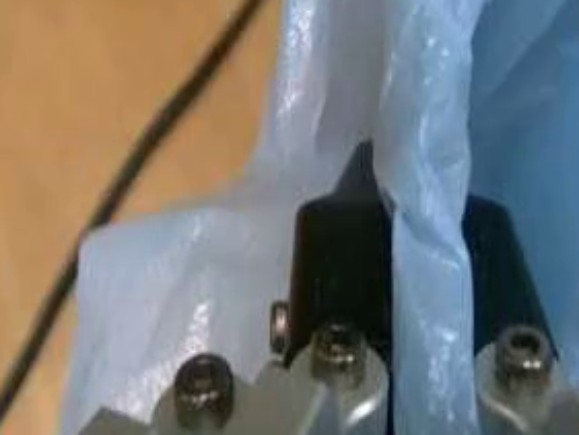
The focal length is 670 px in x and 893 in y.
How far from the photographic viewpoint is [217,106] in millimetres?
355

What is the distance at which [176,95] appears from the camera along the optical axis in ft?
1.160

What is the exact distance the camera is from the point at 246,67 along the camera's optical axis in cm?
36.3

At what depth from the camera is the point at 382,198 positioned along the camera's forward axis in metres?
0.113

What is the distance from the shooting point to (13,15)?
365 mm

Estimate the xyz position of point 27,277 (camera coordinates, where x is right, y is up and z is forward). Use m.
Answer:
(-0.122, -0.021, 0.327)

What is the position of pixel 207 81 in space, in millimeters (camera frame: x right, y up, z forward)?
(-42, 54, 359)

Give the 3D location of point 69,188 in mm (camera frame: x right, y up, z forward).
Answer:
(-108, 11, 339)

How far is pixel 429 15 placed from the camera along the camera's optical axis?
0.333 feet

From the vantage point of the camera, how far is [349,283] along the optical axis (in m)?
0.106

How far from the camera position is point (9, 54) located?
1.175ft

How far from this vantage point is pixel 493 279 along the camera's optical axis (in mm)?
106
